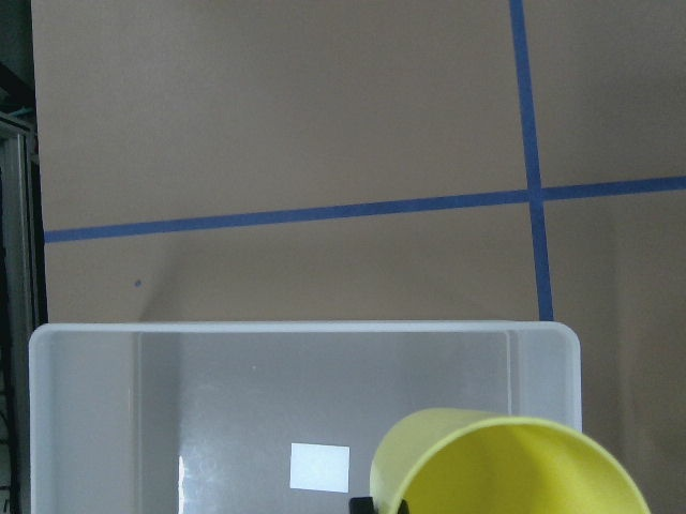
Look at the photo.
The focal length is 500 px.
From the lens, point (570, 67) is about 39.3 cm away.
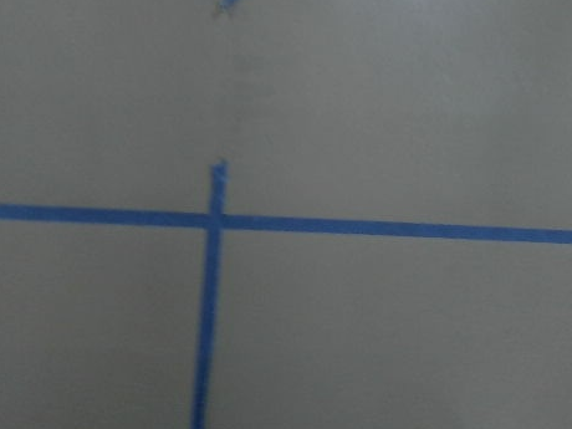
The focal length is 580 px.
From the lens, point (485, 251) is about 40.2 cm away.
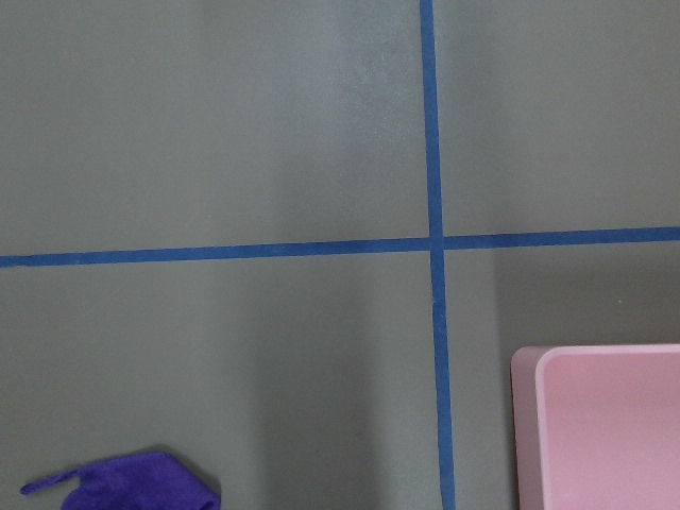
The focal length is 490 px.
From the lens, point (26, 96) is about 42.4 cm away.
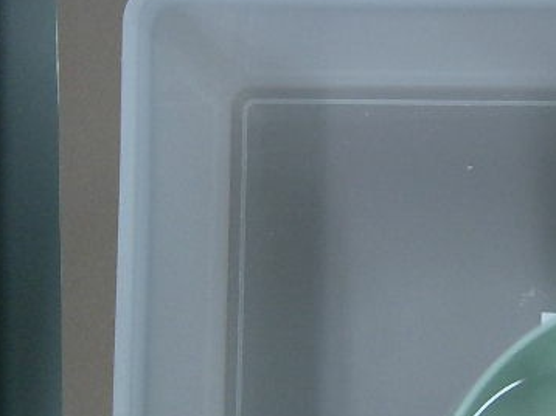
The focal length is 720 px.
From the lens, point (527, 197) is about 29.0 cm away.
